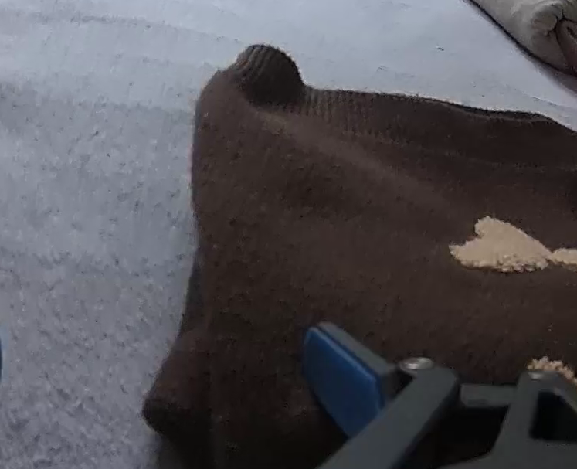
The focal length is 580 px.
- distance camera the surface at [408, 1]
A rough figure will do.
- Depth: 0.61 m.
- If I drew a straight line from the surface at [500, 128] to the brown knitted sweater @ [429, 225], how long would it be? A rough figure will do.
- Around 0.14 m.
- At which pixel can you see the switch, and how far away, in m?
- I can't see the switch here.
